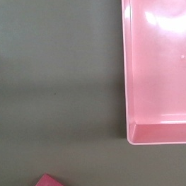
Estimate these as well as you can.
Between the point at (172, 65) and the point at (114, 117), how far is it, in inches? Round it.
7 inches

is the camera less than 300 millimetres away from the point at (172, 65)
nope

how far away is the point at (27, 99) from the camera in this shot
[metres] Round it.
0.66 metres

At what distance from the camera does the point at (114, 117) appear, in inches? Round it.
25 inches

